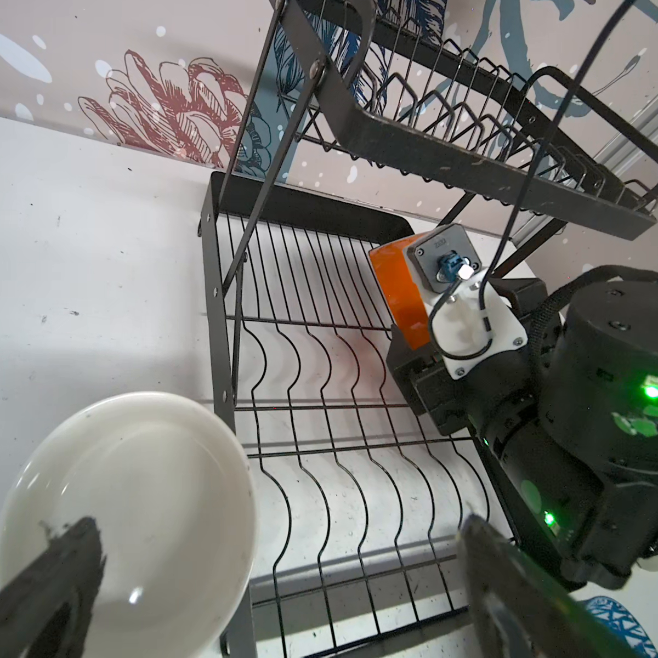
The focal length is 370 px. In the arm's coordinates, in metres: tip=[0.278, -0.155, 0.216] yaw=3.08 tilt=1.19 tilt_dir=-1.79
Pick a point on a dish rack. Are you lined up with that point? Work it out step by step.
Dish rack: pixel (369, 489)
Spot straight below the gripper: (160, 606)
Offset right in the picture: about 0.168 m
Offset up in the picture: about 0.083 m
Picture right, in the arm's axes = (cos(yaw), sin(yaw)) = (cos(3.08), sin(3.08)) = (-0.998, 0.062)
Picture up, in the arm's axes = (-sin(yaw), cos(yaw)) = (-0.062, -0.998)
Move = offset right * picture right + offset up * picture up = 0.168 * (-0.998, 0.062) + 0.083 * (-0.062, -0.998) = (-0.173, -0.072) m
Goal = tip + move = (0.278, -0.155) + (-0.173, -0.072) = (0.105, -0.227) m
Distance to move = sqrt((-0.173)^2 + (-0.072)^2) = 0.187 m
Lined up (within 0.02 m)? 0.187 >= 0.02, so no
